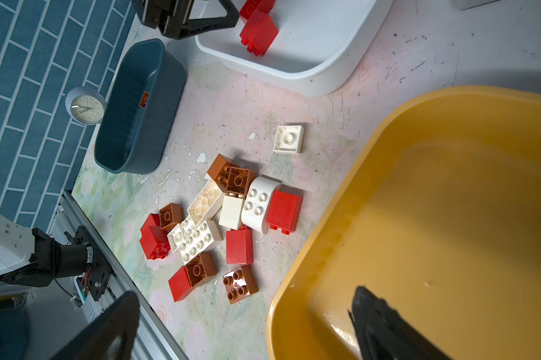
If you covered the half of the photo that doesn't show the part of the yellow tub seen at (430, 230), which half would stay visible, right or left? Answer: right
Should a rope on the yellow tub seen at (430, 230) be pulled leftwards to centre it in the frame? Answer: yes
